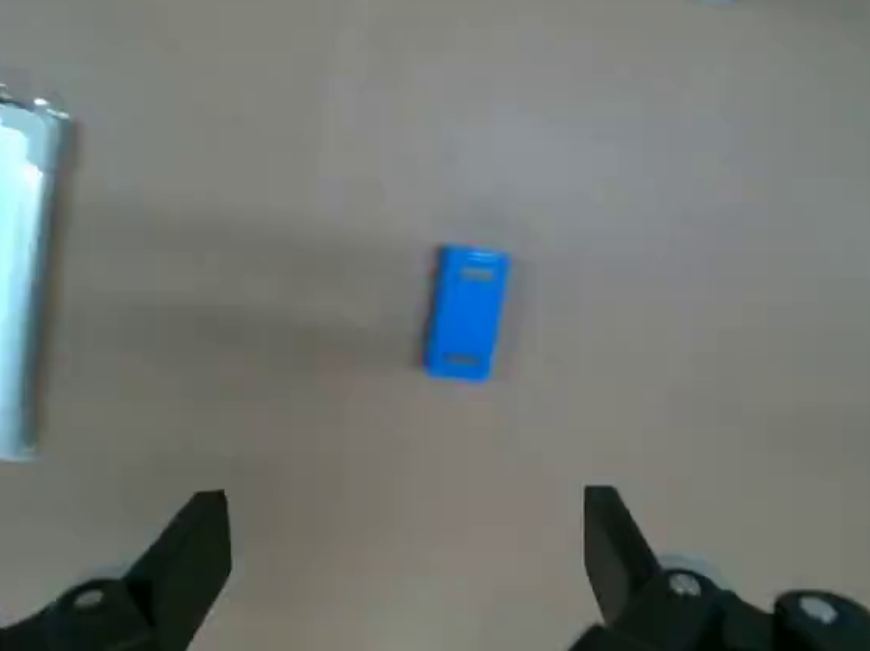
> Which side of the fingers is the eraser on, and how far over? Report lengths in centimetres. Number only. Use signs: + is left.
-2.4
> What distance is the eraser from the camera at? Report lengths in centimetres. Number only.
49.3
